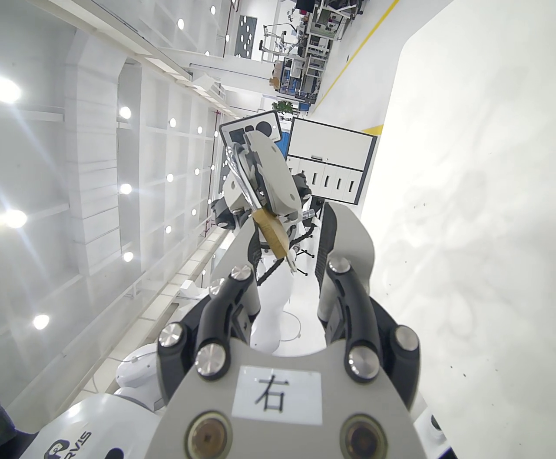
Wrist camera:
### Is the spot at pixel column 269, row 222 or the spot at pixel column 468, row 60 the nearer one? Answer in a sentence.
The nearer to the camera, of the spot at pixel column 269, row 222 and the spot at pixel column 468, row 60, is the spot at pixel column 269, row 222.

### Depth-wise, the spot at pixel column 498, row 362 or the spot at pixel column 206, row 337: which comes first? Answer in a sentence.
Of the spot at pixel column 206, row 337 and the spot at pixel column 498, row 362, the one nearer the lens is the spot at pixel column 206, row 337.

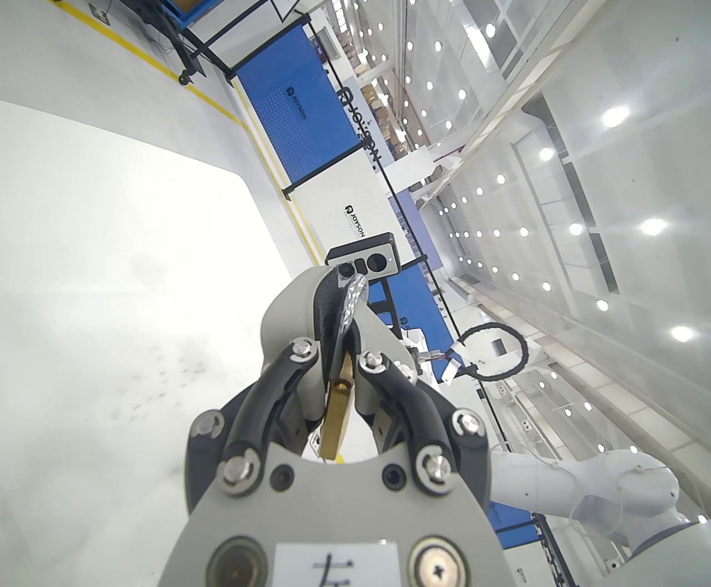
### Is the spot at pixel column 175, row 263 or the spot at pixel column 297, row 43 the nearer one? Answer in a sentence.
The nearer to the camera, of the spot at pixel column 175, row 263 and the spot at pixel column 297, row 43, is the spot at pixel column 175, row 263.

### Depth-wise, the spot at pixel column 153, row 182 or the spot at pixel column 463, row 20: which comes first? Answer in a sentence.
Of the spot at pixel column 463, row 20 and the spot at pixel column 153, row 182, the one nearer the lens is the spot at pixel column 153, row 182.

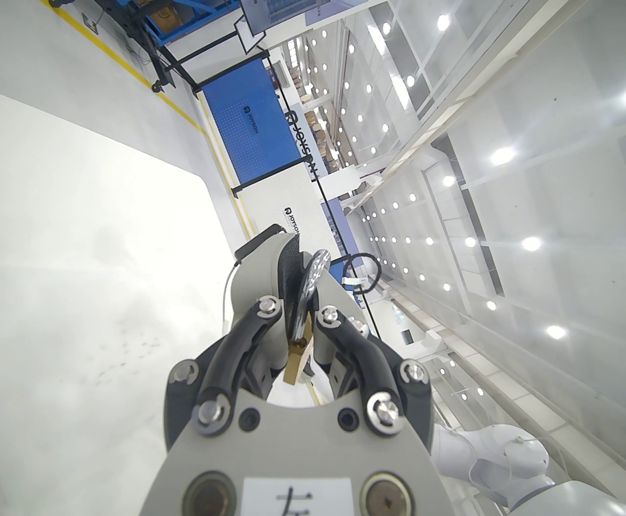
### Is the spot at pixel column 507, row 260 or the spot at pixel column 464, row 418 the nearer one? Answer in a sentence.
The nearer to the camera, of the spot at pixel column 507, row 260 and the spot at pixel column 464, row 418, is the spot at pixel column 507, row 260.

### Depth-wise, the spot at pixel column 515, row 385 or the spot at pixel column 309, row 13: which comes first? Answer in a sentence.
Of the spot at pixel column 309, row 13 and the spot at pixel column 515, row 385, the one nearer the lens is the spot at pixel column 309, row 13.

